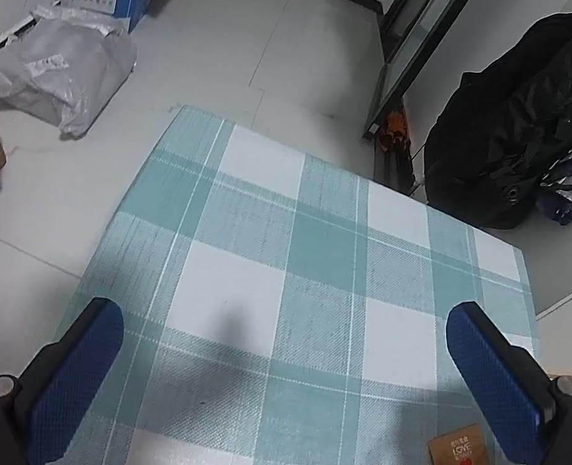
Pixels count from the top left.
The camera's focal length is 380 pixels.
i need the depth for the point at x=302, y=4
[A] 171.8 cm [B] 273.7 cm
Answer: [A] 171.8 cm
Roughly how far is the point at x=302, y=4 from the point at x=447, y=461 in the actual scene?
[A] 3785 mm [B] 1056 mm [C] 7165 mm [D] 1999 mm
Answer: [D] 1999 mm
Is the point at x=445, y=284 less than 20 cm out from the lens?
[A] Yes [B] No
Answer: [B] No
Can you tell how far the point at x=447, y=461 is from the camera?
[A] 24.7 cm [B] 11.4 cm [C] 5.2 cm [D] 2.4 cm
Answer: [A] 24.7 cm
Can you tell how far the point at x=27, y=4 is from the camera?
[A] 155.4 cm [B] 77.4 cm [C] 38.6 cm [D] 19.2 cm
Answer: [B] 77.4 cm
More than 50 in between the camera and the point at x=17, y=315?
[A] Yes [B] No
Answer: [B] No
